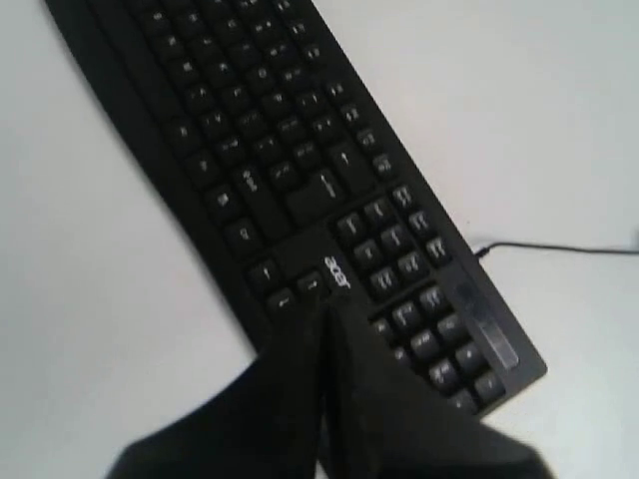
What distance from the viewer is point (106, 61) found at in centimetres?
29.8

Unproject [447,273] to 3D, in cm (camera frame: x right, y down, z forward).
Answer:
(7.2, 3.0, 27.6)

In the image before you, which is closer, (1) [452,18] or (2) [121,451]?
(2) [121,451]

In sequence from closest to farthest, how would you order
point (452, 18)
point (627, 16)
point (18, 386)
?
point (18, 386) → point (452, 18) → point (627, 16)

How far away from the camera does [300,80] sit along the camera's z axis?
0.292m

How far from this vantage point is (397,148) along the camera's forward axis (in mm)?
291

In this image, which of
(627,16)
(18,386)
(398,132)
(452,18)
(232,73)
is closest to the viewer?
(18,386)

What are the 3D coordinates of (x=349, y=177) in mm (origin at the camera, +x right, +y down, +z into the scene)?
(18, -24, 280)

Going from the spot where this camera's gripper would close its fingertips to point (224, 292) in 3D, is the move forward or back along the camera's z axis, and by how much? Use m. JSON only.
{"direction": "forward", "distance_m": 0.142}

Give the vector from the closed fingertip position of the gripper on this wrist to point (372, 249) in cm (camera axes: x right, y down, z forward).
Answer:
(2.8, -1.7, 15.2)

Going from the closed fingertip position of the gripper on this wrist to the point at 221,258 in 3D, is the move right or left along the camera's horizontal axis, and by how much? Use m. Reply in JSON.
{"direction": "left", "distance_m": 0.054}

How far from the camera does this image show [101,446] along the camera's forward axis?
250 mm

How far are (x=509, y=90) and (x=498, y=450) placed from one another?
32.3 centimetres

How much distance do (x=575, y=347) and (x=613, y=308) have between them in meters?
0.038

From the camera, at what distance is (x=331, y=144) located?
285 mm

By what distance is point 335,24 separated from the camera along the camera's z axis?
32.7 centimetres

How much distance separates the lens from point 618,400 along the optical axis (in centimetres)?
30.1

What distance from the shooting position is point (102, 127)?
11.44 inches

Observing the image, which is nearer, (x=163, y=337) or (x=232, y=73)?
(x=163, y=337)

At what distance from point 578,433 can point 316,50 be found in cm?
27.6

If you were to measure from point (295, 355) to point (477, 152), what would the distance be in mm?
268

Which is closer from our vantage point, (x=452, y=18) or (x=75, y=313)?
(x=75, y=313)

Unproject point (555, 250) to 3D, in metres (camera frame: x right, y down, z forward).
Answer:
(0.150, 0.020, 0.315)

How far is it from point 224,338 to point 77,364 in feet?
0.245

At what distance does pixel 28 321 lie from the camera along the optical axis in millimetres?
257

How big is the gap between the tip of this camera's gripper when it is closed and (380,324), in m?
0.149

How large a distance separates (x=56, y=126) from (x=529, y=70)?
0.306m
